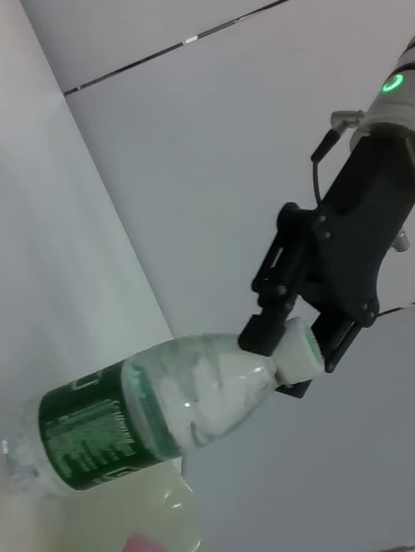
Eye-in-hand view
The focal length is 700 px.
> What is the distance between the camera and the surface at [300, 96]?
Measured from the camera, the surface at [300, 96] is 84.1 cm away.
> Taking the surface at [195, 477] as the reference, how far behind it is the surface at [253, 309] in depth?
Relative to the surface at [195, 477], the surface at [253, 309] is further back by 17.7 cm.
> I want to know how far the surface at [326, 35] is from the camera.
The distance from the camera to the surface at [326, 35] is 81.8 cm.
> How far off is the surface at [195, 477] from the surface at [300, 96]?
Measured point to point, the surface at [300, 96] and the surface at [195, 477] are 45.1 cm apart.
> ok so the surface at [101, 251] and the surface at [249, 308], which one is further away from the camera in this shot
Given the surface at [101, 251] and the surface at [249, 308], the farther one from the lens is the surface at [249, 308].
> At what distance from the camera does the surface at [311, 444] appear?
From where the picture was taken, the surface at [311, 444] is about 74.2 cm away.
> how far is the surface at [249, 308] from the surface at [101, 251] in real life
From the surface at [101, 251] to the surface at [249, 308] it is 25.1 cm.
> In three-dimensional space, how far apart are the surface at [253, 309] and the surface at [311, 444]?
The Euclidean distance from the surface at [253, 309] to the surface at [311, 444] measures 24.1 cm.
